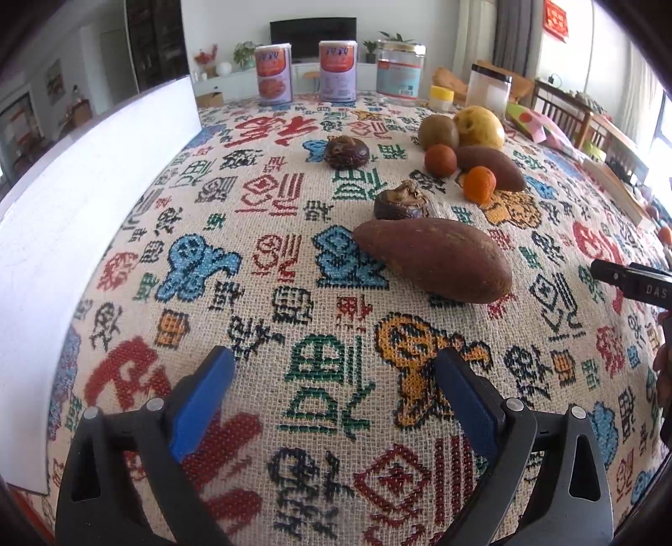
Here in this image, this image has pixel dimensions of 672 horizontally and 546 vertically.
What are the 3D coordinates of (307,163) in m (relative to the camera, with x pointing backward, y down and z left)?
(-0.227, -0.108, 0.024)

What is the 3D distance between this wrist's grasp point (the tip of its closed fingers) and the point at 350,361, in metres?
0.02

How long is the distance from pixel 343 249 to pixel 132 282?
0.484ft

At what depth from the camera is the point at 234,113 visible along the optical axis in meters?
0.37

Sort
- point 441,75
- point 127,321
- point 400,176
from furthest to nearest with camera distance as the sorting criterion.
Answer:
point 441,75
point 400,176
point 127,321

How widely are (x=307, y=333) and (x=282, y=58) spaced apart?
44.5cm

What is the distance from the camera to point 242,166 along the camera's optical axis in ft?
0.75

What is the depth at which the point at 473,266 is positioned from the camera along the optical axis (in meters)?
0.11

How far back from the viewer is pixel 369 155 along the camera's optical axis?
0.22 meters

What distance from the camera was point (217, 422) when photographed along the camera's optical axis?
9.4 centimetres

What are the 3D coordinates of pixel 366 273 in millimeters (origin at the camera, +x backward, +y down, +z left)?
(-145, -3, -19)

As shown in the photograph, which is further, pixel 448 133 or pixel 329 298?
pixel 448 133

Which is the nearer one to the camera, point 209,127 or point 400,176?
point 400,176

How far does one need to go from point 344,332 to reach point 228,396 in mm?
63

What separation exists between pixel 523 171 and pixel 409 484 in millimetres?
351

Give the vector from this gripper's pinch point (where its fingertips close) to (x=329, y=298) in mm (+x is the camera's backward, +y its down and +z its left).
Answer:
(-4, -24, 1)

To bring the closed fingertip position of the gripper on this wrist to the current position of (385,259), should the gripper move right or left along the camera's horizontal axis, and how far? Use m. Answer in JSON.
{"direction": "right", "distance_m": 0.028}

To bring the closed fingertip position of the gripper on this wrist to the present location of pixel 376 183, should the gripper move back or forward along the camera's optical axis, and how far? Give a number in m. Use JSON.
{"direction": "forward", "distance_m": 0.073}

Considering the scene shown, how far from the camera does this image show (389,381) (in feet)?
0.35

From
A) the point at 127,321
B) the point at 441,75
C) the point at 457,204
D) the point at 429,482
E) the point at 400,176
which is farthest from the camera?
the point at 441,75

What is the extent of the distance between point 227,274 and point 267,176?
112mm

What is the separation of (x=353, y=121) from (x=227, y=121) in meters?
0.20

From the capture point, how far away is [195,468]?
7.9 centimetres

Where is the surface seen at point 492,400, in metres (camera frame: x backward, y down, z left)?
(-0.068, 0.041, -0.054)

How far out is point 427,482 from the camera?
77mm

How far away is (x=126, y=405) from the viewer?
0.301 feet

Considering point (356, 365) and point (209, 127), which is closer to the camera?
point (356, 365)
